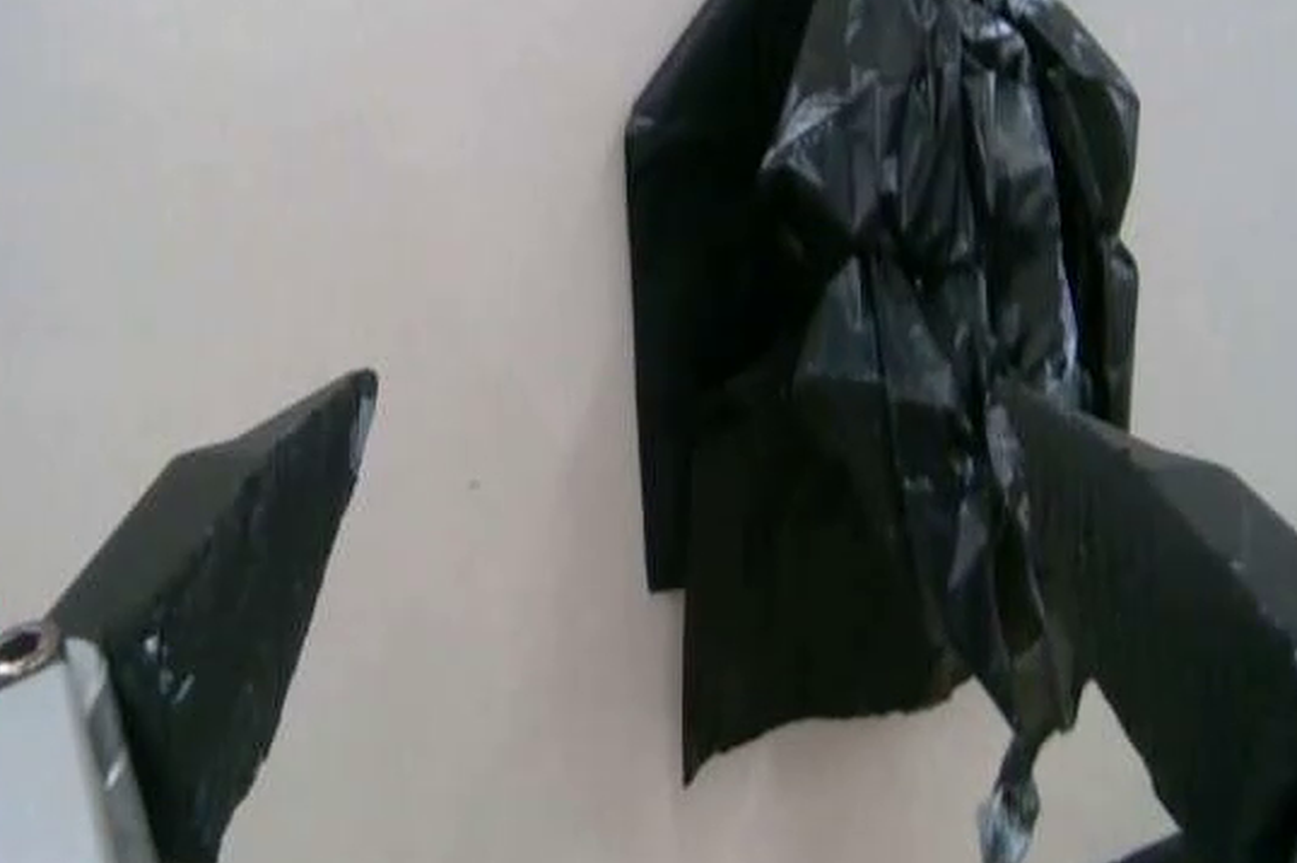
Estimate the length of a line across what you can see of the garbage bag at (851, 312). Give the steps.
Actual size ≈ 26.5 cm
Edges: (635, 312), (1134, 312)
Size in the image = 1134 − 635 = 499 px
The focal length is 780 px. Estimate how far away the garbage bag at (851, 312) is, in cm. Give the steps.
Distance from the camera = focal length × actual size / size in the image = 780 × 26.5 / 499 = 41.4 cm
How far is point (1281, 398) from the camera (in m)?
0.67
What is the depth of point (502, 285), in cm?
46.5
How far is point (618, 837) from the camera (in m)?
0.59
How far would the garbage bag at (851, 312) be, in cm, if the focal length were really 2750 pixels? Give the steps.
Distance from the camera = focal length × actual size / size in the image = 2750 × 26.5 / 499 = 146.0 cm
